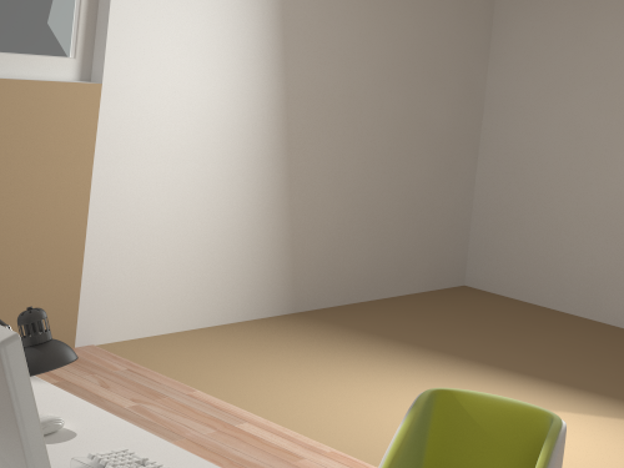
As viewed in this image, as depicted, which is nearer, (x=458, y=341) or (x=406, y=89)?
(x=458, y=341)

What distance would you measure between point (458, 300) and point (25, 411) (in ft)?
19.4

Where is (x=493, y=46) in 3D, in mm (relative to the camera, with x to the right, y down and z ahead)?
(1292, -1322, 7676)

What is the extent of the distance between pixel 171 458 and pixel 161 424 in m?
2.25

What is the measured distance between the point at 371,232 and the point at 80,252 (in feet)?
7.26

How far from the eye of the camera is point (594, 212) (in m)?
7.23

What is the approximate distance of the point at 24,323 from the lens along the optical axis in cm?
227

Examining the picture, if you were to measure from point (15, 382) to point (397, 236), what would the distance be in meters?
5.68

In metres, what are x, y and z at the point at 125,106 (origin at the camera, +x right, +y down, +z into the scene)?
(-0.93, -0.64, 5.50)

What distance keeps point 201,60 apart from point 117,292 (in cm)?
127

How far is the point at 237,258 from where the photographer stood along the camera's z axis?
20.6 ft

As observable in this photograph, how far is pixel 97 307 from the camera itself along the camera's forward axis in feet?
18.5

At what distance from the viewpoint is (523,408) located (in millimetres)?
2669

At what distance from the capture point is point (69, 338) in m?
5.56

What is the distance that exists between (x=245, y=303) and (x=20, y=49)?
2.04 meters

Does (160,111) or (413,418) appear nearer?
(413,418)

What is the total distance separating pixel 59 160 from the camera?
5292 millimetres

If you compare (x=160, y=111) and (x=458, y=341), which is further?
(x=458, y=341)

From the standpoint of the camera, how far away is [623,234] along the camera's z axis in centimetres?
710

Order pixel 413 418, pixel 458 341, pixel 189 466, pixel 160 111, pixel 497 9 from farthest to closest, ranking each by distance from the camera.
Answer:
1. pixel 497 9
2. pixel 458 341
3. pixel 160 111
4. pixel 413 418
5. pixel 189 466

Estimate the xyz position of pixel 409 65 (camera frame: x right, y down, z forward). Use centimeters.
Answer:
(64, -109, 707)

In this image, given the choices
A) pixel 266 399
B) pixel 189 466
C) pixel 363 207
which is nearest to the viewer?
pixel 189 466

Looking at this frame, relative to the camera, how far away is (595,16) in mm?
7108
